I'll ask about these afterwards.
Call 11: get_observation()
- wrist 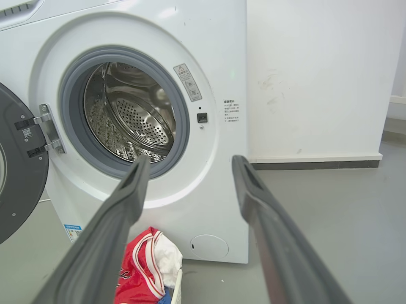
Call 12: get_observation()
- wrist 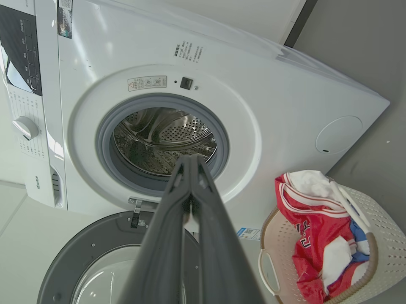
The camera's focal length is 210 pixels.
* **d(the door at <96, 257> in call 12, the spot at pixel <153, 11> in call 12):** 24.1 inches.
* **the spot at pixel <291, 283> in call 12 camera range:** 21.7 inches.
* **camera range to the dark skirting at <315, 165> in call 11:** 43.4 inches.
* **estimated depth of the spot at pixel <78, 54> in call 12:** 14.0 inches.
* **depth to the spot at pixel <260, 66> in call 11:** 36.9 inches.
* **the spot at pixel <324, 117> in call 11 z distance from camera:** 39.3 inches.
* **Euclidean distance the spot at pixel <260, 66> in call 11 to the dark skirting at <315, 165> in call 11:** 22.6 inches.
